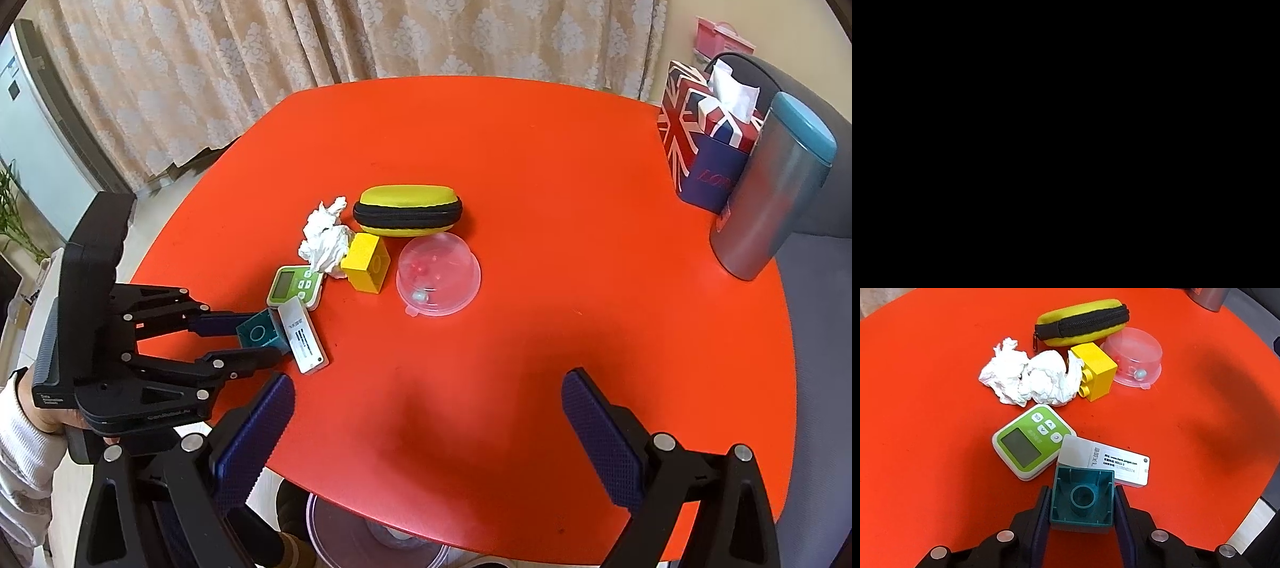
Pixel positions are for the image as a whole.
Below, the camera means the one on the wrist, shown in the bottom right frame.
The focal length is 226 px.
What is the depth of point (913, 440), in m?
0.14
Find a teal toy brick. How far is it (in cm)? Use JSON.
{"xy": [1083, 500], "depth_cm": 11.8}
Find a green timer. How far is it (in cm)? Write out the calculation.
Position in the image: (1033, 442)
Edges: (1005, 463), (1060, 417)
Size in pixels = √((1060 − 1005)² + (463 − 417)²) = 72 px
Actual size ≈ 4.8 cm
Depth = focal length × actual size / size in pixels = 226 × 4.8 / 72 = 15.1 cm
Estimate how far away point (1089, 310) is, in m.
0.14
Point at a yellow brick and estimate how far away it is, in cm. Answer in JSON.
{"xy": [1093, 370], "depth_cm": 14.6}
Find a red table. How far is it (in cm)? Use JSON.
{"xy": [897, 428], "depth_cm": 13.9}
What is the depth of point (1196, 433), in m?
0.17
